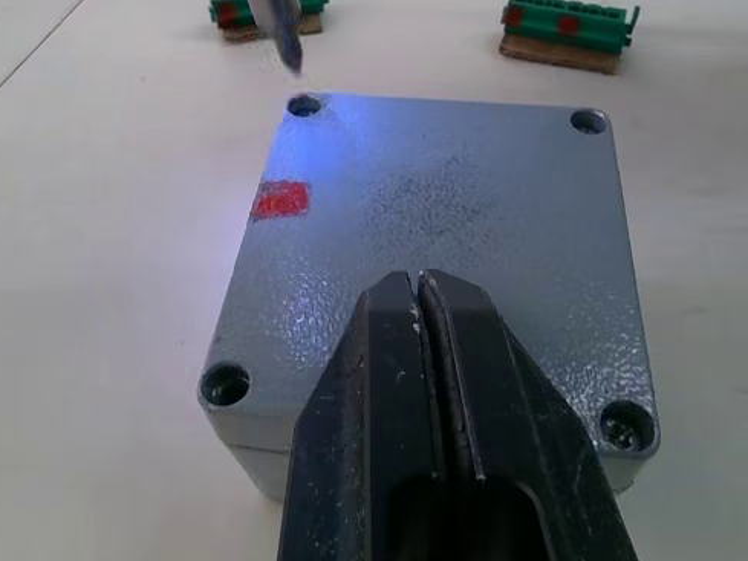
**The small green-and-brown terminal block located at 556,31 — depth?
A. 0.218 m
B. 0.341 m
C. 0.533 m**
A. 0.218 m

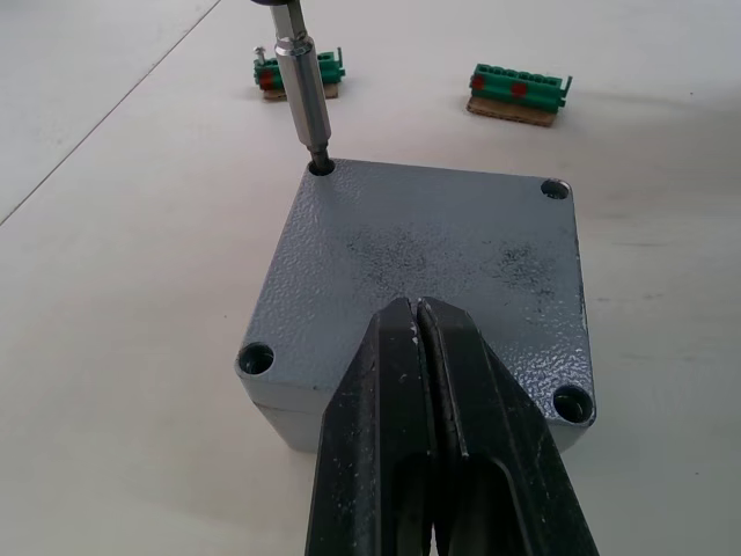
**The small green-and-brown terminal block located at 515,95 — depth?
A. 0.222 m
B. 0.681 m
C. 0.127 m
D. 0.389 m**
A. 0.222 m

